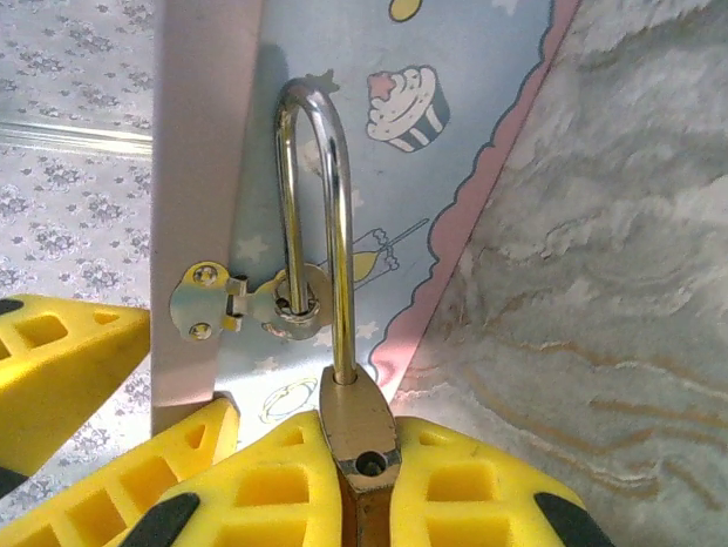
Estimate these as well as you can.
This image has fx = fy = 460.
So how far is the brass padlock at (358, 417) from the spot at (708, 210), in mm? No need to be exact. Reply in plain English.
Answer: The Euclidean distance from the brass padlock at (358, 417) to the spot at (708, 210) measures 66 millimetres.
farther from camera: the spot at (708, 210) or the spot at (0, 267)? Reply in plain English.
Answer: Ranking the spot at (708, 210) and the spot at (0, 267) by depth, the farther comes out as the spot at (0, 267).
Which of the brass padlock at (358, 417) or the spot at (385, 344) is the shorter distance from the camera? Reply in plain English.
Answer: In the comparison between the brass padlock at (358, 417) and the spot at (385, 344), the closer to the camera is the brass padlock at (358, 417).
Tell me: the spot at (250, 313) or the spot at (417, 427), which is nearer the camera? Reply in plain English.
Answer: Of the spot at (250, 313) and the spot at (417, 427), the camera is closer to the spot at (417, 427).
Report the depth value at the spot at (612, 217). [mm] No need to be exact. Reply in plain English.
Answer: Seen from the camera, the spot at (612, 217) lies at a depth of 81 millimetres.
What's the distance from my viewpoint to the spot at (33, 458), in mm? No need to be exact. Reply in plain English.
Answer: The depth of the spot at (33, 458) is 112 millimetres.
